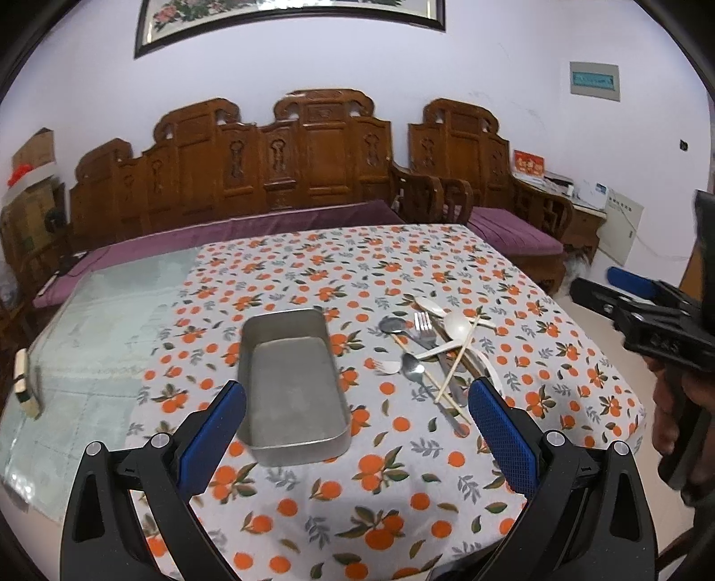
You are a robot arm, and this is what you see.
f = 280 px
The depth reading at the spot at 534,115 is 1273 mm.
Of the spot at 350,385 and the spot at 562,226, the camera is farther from the spot at 562,226.
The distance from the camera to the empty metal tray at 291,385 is 353 mm.
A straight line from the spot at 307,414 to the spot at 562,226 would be 1475 mm long.
